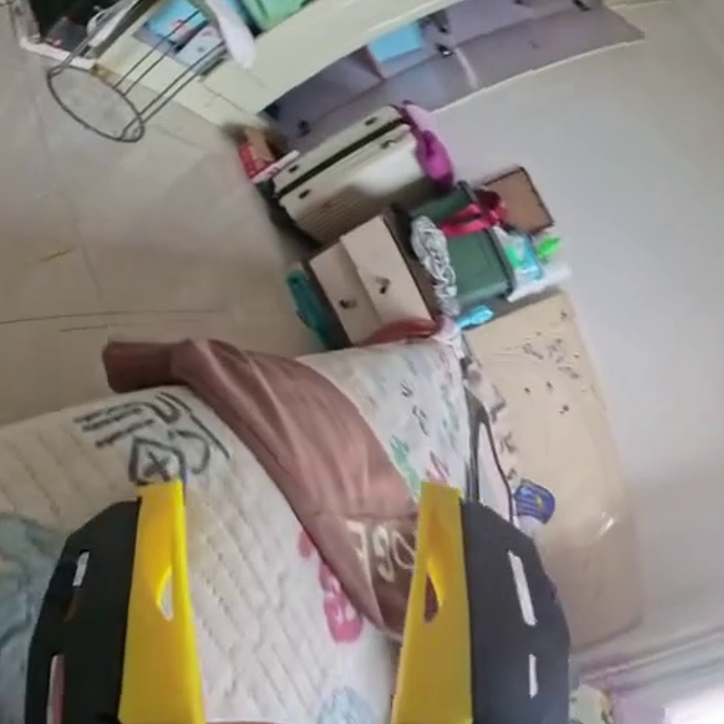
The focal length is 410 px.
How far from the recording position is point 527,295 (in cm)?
312.7

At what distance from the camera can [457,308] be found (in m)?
2.591

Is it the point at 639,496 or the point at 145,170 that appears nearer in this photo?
the point at 145,170

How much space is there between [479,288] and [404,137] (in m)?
1.094

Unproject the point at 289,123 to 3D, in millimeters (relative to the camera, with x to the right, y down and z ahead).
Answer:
(-560, -2161, 3463)

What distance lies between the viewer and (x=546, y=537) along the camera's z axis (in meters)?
3.054

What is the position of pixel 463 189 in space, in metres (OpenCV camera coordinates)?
(0.698, -1.190, 2.765)

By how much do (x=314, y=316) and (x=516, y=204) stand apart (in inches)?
74.05

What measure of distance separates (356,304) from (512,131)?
2.186m

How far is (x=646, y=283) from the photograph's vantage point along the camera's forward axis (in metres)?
3.028

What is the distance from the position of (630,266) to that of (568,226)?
589mm

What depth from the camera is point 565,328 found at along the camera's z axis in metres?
3.108

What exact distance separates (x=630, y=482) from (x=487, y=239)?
2266 mm

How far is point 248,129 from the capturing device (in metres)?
2.942

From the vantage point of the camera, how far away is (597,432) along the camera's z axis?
3.080 metres

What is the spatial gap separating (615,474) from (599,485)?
0.176 meters

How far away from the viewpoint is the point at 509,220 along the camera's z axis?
306.1 centimetres

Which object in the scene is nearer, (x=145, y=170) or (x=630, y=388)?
(x=145, y=170)

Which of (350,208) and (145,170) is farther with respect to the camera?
(350,208)

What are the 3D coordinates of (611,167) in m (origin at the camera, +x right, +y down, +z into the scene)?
(2.069, -1.721, 3.058)

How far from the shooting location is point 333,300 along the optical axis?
254.1 cm
